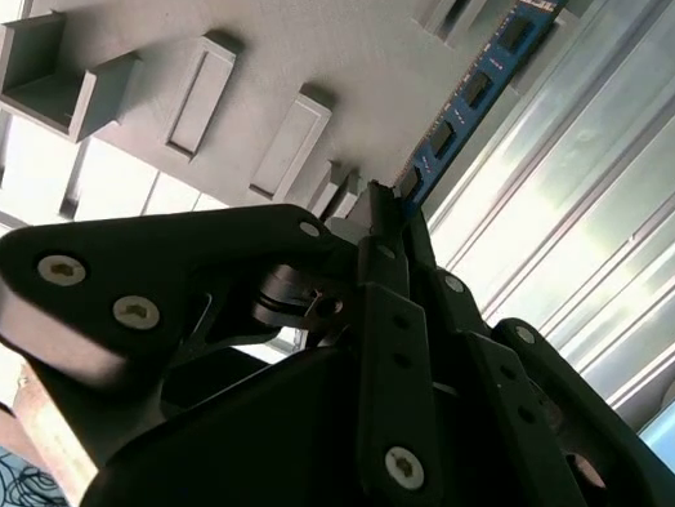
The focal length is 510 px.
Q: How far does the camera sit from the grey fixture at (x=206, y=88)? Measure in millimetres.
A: about 228 millimeters
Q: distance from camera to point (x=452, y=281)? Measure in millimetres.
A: about 134 millimeters
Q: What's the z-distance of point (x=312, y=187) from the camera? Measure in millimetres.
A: about 258 millimeters
